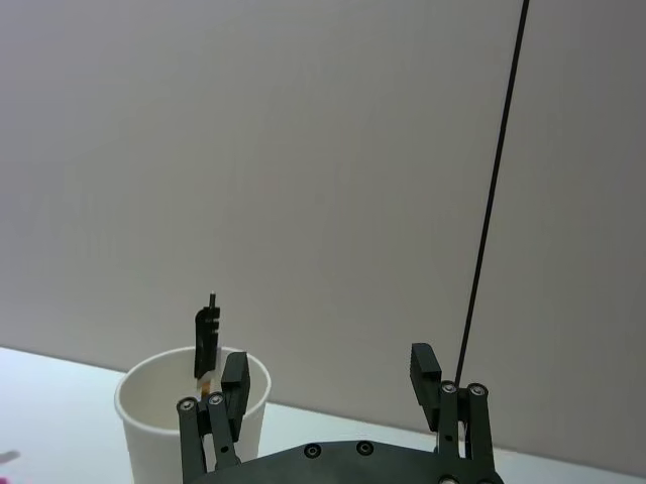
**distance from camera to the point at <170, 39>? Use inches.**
~13.0in.

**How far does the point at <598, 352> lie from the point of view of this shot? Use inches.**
~12.3in.

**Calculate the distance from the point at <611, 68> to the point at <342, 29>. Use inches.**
~7.3in.

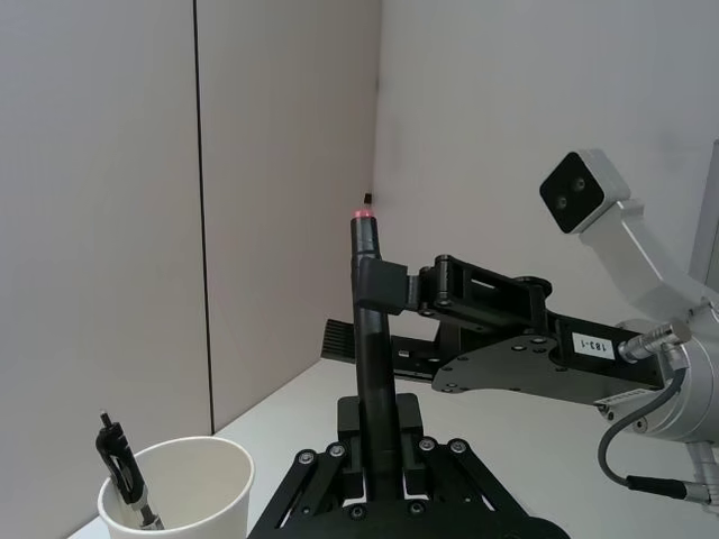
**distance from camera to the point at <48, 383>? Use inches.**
~12.9in.

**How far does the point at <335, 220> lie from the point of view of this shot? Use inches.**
~27.1in.

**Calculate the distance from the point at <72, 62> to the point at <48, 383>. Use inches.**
~9.3in.

